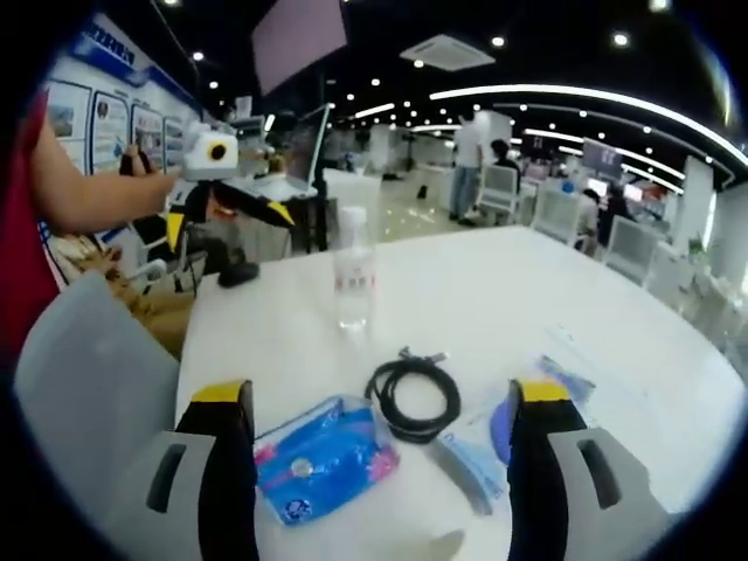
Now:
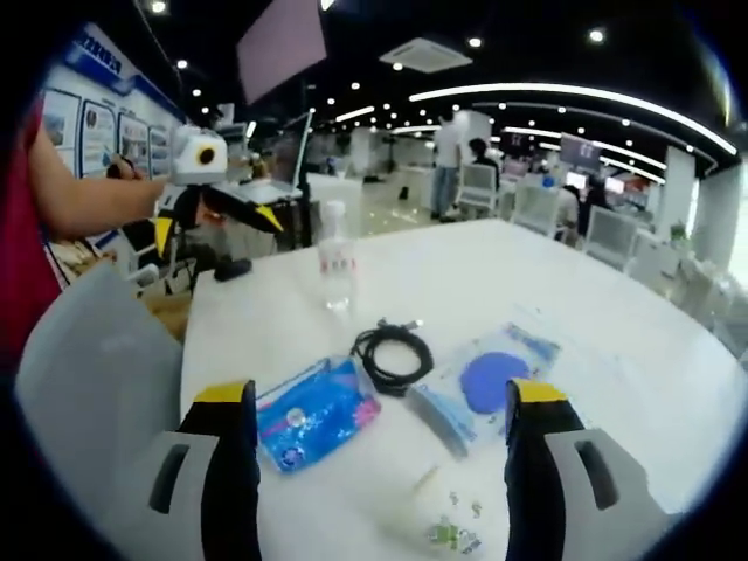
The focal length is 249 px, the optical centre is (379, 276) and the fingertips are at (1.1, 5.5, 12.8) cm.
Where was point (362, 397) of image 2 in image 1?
[379, 447]
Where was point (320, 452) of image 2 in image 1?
[329, 506]
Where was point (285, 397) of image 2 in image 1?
[289, 442]
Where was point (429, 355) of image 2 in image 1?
[456, 395]
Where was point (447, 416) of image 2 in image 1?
[473, 471]
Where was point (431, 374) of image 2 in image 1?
[459, 421]
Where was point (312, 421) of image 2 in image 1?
[321, 471]
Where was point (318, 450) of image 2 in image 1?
[327, 504]
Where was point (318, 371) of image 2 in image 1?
[329, 410]
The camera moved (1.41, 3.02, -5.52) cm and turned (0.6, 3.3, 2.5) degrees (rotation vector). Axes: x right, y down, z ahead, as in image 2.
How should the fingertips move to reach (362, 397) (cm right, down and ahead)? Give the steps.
Match in image 1: (379, 447)
Lens distortion: too large to triangulate
Depth by eye ≈ 24.0 cm
Right of the camera ≈ -1.7 cm
Down from the camera ≈ 12.9 cm
From the fingertips = (right, down, depth) − fingertips = (-1.7, 12.9, 24.0) − (1.1, 5.5, 12.8) = (-2.8, 7.4, 11.2) cm
Between the fingers? no
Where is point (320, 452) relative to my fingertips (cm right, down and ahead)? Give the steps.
Match in image 1: (329, 506)
Lens distortion: too large to triangulate
Depth by eye ≈ 18.7 cm
Right of the camera ≈ -5.5 cm
Down from the camera ≈ 16.8 cm
From the fingertips = (right, down, depth) − fingertips = (-5.5, 16.8, 18.7) − (1.1, 5.5, 12.8) = (-6.6, 11.3, 5.9) cm
Between the fingers? no
